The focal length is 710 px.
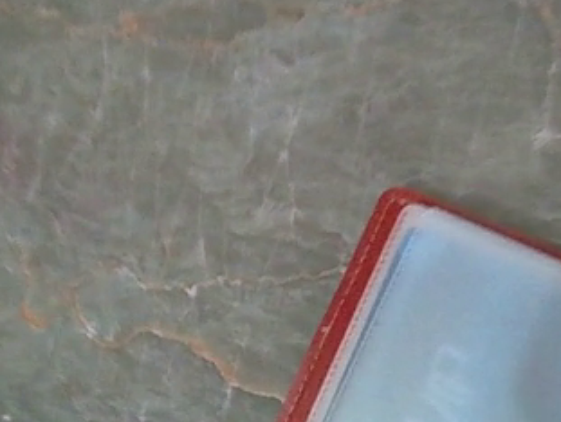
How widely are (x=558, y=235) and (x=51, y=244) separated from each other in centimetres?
16.6

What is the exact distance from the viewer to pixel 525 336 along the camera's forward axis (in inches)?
5.84

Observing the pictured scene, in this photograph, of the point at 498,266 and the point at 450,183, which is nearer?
the point at 498,266

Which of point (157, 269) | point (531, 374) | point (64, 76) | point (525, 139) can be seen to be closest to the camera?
point (531, 374)

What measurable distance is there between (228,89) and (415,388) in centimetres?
11.0

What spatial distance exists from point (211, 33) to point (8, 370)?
0.419 ft

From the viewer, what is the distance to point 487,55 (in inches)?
6.95

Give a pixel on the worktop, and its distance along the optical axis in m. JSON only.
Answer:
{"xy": [183, 80], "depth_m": 0.233}

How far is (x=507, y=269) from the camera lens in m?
0.15

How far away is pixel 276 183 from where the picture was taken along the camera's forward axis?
0.668 ft

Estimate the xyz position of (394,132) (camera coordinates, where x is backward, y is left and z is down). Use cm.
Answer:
(-18.6, -3.0, -2.1)

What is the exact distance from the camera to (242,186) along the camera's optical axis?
210mm

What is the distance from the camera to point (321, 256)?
190mm

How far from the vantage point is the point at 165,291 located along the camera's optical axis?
0.22m

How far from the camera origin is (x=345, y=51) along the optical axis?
0.20 meters

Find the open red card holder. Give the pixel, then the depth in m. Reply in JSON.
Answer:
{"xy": [505, 406], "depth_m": 0.147}

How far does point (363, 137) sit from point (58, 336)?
11.8cm

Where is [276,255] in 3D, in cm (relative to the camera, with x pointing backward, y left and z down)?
(-19.8, 0.0, 1.2)

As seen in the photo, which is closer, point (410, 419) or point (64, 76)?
point (410, 419)
